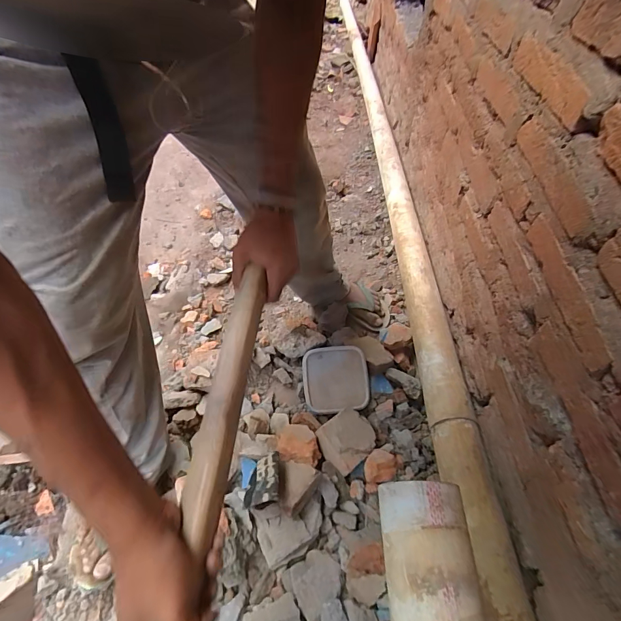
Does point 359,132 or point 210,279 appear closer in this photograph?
point 210,279

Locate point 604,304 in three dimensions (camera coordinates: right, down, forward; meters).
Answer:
(0.288, -0.005, 0.361)

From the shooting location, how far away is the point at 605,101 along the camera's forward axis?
14.08 inches

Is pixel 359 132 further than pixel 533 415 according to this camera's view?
Yes

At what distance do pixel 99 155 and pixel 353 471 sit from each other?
71.5 cm

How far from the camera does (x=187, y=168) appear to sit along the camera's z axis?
173.2cm

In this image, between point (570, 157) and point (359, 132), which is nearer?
point (570, 157)

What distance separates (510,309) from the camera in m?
0.534

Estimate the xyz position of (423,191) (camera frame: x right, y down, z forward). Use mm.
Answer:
(319, -336, 1040)

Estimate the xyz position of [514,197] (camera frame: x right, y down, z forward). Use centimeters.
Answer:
(29.1, -16.2, 52.6)

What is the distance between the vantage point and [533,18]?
491mm

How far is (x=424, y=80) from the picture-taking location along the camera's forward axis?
1057 millimetres

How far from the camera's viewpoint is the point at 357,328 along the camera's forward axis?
3.458 feet

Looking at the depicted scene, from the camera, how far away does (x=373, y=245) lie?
1239 millimetres

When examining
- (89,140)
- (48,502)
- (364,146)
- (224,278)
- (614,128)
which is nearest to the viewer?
(614,128)

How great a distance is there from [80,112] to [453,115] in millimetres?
698

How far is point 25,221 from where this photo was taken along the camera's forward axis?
426 millimetres

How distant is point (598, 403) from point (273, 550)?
1.971 feet

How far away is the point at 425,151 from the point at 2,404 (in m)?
1.060

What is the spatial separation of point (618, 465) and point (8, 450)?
1.263 meters

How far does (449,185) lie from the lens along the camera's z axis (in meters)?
0.816

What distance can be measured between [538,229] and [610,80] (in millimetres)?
164

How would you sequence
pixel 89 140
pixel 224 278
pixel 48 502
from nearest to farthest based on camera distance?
1. pixel 89 140
2. pixel 48 502
3. pixel 224 278
